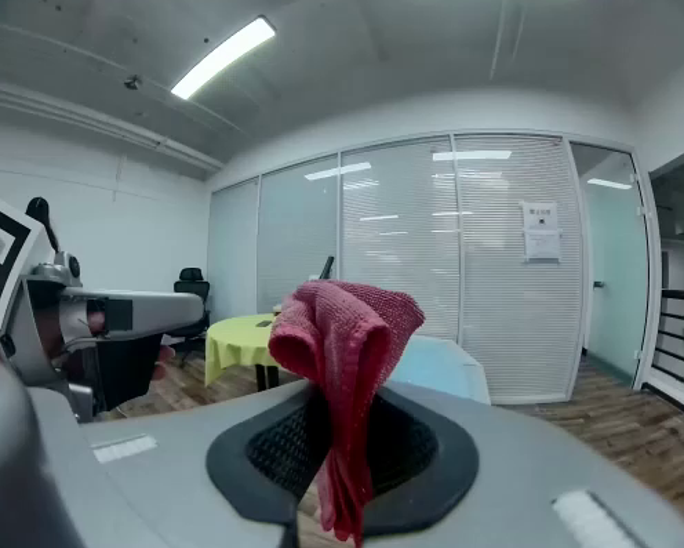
Depth to the cloth @ x=345, y=327, please. Answer in metres. Return JSON.

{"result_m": 0.08}

Distance from camera: which is greater, the point at x=179, y=123 or the point at x=399, y=260? Return JSON.

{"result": "point at x=179, y=123"}

Along the viewing direction, how far away is the point at x=243, y=283? Answer in metres. Return JSON.

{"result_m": 2.74}

How far into the scene is the point at x=483, y=182, counting from the camera? Answer in metres. Return JSON.

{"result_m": 1.57}

which is nearer, the point at x=342, y=269 or the point at x=224, y=173
Return JSON.

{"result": "point at x=342, y=269"}

If I'm looking through this camera, how far away is the point at x=371, y=336? Answer in metres. Return JSON.

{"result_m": 0.08}

